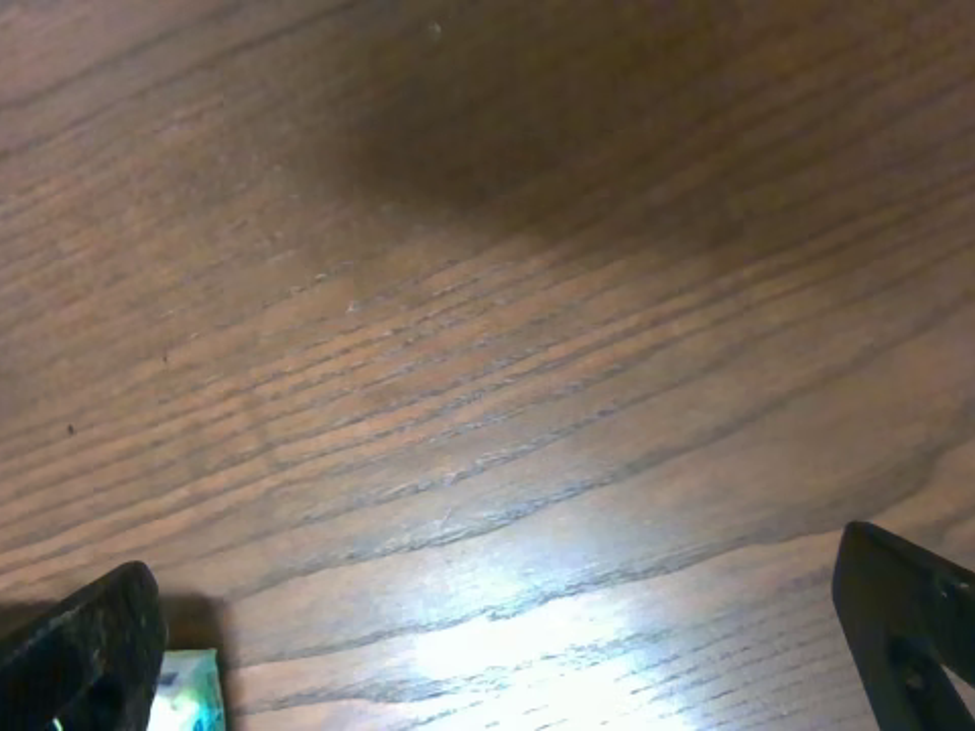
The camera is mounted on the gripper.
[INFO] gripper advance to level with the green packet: 61mm.
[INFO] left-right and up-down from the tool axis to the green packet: 83mm to the left; 87mm down.
